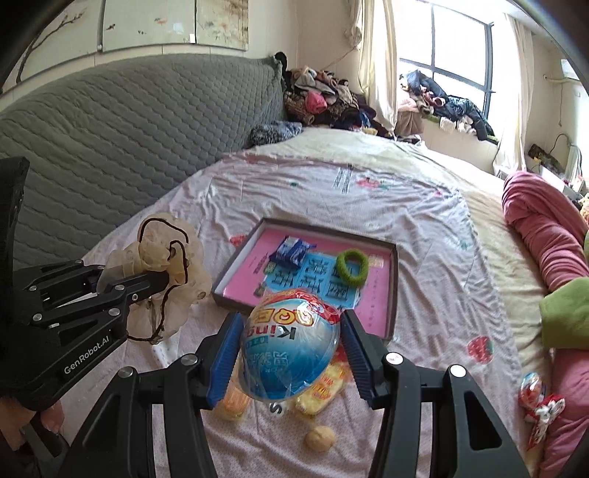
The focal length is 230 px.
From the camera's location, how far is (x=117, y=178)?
539mm

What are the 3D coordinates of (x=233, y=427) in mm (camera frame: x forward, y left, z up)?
(220, 74, -216)

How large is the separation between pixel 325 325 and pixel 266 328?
28mm

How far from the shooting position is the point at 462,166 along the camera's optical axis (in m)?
1.040

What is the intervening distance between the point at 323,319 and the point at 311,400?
19.1 centimetres

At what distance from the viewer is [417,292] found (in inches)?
15.00

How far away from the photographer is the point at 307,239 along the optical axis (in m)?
0.495

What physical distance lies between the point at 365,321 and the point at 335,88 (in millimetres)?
1983

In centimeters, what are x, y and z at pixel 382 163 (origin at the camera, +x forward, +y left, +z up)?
(91.4, -41.3, 42.8)

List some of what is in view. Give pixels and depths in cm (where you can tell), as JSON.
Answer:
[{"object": "small tan ball", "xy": [321, 437], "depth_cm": 19.4}, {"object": "egg-shaped toy packet", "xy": [291, 346], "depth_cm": 9.2}, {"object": "blue wrapper", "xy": [293, 251], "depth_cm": 43.8}, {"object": "green hair ring", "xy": [352, 265]}]

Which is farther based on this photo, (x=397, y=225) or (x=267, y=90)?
(x=267, y=90)

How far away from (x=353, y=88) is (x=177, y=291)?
2.586m

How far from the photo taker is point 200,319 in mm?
353

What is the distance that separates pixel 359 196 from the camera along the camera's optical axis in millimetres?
618

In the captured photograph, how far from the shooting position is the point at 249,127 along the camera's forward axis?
1.129 metres

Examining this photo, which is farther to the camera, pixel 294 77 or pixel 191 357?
pixel 294 77

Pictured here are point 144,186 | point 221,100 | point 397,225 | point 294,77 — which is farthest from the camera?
point 294,77

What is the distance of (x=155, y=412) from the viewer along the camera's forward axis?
22.0 centimetres
